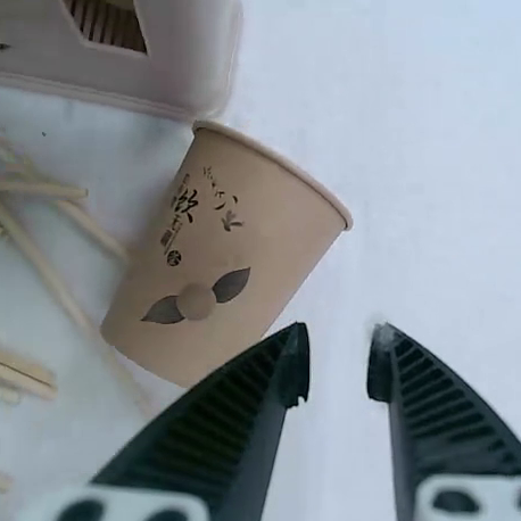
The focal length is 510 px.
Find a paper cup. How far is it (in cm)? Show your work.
Location: (246, 224)
Edges: (157, 373), (282, 158)
Apparent span = √((282 − 157)² + (373 − 158)²) = 249 px
Real span ≈ 8.8 cm
Depth = focal length × real span / apparent span = 510 × 8.8 / 249 = 18.0 cm
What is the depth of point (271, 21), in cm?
25.0
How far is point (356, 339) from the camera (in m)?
0.251
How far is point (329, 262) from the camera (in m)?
0.250
